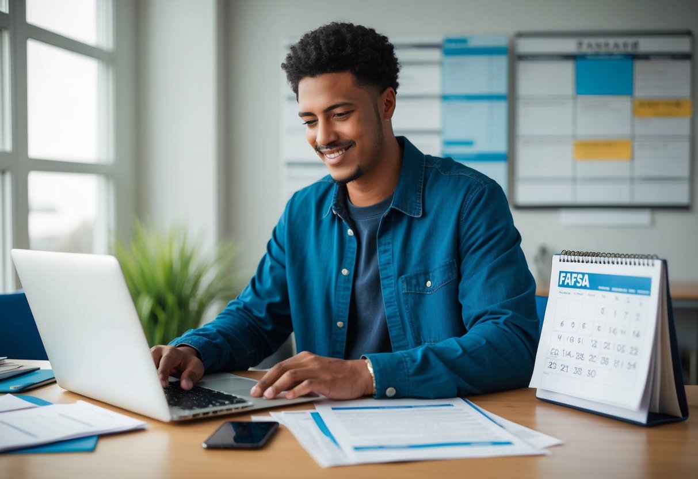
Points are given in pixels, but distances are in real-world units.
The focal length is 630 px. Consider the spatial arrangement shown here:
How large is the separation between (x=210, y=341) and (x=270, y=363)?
4.12 feet

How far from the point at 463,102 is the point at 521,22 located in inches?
20.7

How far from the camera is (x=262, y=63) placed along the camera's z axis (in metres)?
3.44

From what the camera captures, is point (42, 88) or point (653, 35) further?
point (653, 35)

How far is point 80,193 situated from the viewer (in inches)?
118

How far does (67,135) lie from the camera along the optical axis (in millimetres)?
2879

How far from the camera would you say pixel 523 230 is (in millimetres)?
3367

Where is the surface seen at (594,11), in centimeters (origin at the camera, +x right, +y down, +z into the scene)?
(129, -120, 331)

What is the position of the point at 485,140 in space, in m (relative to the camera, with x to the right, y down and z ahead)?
(0.72, -0.52, 3.32)

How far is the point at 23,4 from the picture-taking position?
8.15 feet

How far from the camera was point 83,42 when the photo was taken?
2.96 meters

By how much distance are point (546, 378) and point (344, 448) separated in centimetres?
43

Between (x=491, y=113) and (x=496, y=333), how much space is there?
2.32 meters

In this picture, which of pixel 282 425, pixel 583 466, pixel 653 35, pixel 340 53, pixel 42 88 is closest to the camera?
pixel 583 466

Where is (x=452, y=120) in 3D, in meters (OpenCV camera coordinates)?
(0.55, -0.63, 3.34)

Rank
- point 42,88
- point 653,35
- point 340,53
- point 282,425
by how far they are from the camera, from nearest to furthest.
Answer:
point 282,425 < point 340,53 < point 42,88 < point 653,35

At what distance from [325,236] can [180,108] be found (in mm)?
1938

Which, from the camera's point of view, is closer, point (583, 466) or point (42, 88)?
point (583, 466)

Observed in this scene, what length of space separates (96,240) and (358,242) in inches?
77.6

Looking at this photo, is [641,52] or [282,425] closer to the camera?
[282,425]

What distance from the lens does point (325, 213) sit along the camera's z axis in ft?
5.60

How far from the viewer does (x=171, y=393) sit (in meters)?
1.12

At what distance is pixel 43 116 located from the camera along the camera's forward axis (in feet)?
8.76
